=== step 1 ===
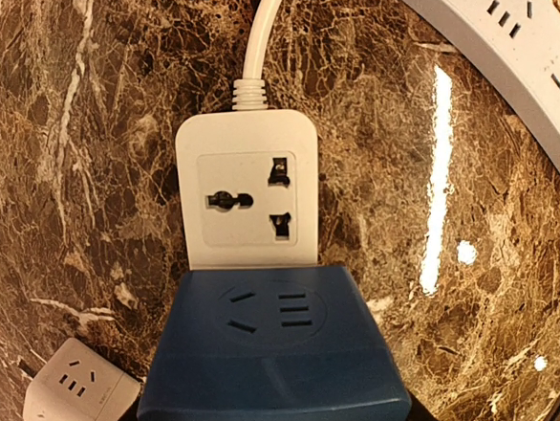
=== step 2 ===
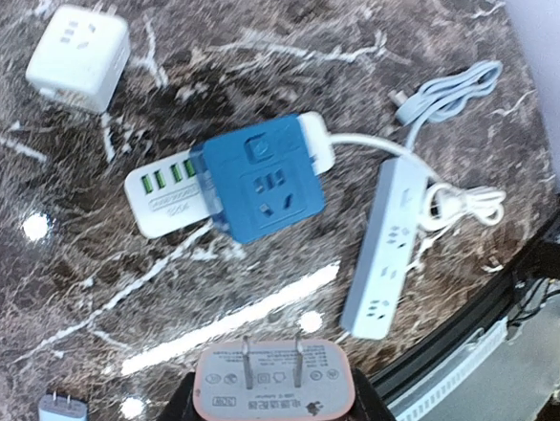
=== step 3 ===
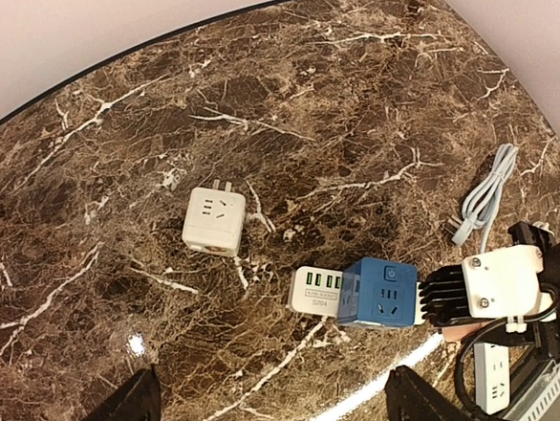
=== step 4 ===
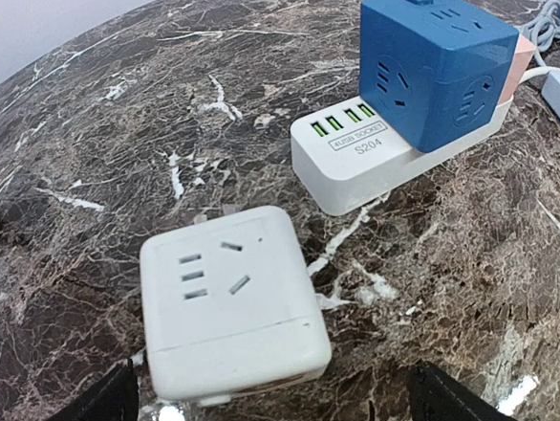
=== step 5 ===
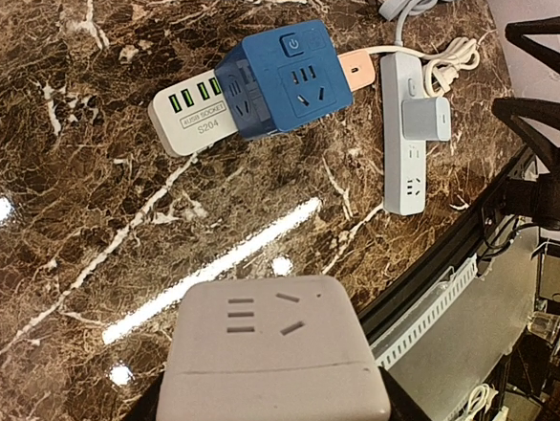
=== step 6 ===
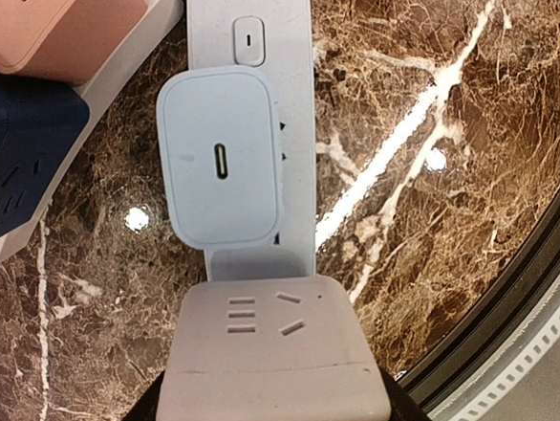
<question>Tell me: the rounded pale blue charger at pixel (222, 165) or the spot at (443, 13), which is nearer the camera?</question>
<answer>Comparing the rounded pale blue charger at pixel (222, 165) and the spot at (443, 13), the smaller distance from the camera belongs to the rounded pale blue charger at pixel (222, 165).</answer>
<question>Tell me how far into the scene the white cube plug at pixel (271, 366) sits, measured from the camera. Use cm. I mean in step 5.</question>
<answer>In camera coordinates, the white cube plug at pixel (271, 366) has a depth of 7.1 cm.</answer>
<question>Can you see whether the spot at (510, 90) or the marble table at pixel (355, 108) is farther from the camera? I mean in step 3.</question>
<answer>Of the spot at (510, 90) and the marble table at pixel (355, 108), the more distant from the viewpoint is the spot at (510, 90).</answer>
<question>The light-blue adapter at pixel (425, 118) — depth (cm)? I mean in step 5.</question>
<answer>The range from the camera to the light-blue adapter at pixel (425, 118) is 28.5 cm.</answer>
